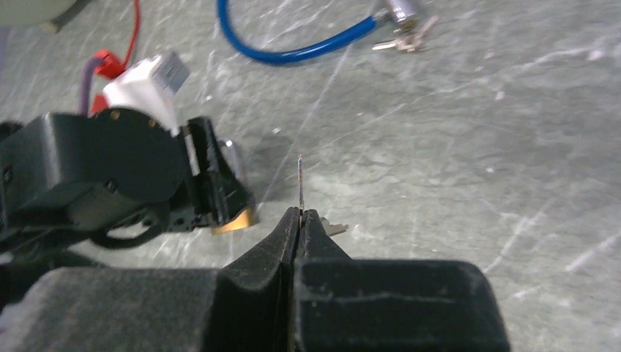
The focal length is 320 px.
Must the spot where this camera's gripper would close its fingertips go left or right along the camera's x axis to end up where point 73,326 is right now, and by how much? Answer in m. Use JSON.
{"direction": "left", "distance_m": 0.018}

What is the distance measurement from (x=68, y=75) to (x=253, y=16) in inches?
14.36

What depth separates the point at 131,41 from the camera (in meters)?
0.466

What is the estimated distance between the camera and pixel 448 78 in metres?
0.303

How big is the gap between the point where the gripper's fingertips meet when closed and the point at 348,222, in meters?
0.186

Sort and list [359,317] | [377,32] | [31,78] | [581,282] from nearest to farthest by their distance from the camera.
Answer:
[359,317], [581,282], [377,32], [31,78]

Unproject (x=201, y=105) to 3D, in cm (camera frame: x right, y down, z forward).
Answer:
(-15.1, -8.9, 41.4)

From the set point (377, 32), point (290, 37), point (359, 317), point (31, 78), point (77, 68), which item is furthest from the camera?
point (31, 78)

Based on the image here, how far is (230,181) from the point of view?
0.313m

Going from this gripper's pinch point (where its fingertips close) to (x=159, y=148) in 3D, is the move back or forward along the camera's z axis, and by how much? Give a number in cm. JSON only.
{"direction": "forward", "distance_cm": 3.2}

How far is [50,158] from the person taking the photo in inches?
5.44

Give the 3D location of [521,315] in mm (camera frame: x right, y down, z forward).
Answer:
(174, 120, 267)

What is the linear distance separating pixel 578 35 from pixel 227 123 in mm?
361

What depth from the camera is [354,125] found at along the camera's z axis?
1.096 feet

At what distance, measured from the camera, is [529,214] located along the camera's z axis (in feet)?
0.886

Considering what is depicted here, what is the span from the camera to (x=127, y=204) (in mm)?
164

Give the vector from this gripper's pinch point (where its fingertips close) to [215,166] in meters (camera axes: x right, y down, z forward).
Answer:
(-0.085, -0.026, 0.136)

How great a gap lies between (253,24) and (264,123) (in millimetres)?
128

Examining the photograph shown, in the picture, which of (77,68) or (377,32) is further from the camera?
(77,68)

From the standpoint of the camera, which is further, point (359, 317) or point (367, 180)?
point (367, 180)

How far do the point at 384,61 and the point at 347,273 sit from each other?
0.326m

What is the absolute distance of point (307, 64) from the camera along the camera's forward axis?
36.0cm

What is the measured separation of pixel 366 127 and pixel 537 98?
0.498 feet

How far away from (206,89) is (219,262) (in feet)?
0.727

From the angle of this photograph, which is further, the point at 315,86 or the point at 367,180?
the point at 315,86

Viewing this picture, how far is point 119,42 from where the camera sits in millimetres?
485

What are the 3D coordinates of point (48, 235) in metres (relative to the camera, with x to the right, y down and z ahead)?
(-0.157, 0.036, 0.184)
